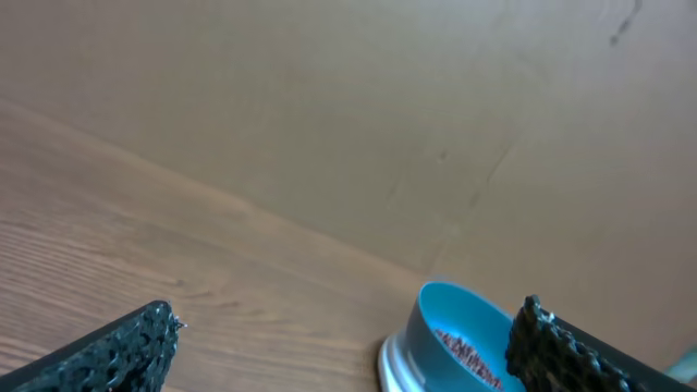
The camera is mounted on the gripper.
Prompt: Distance, please: fingertips to the blue bowl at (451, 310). Answer in a sentence.
Response: Distance from the claw tips to the blue bowl is estimated at 40.8 centimeters.

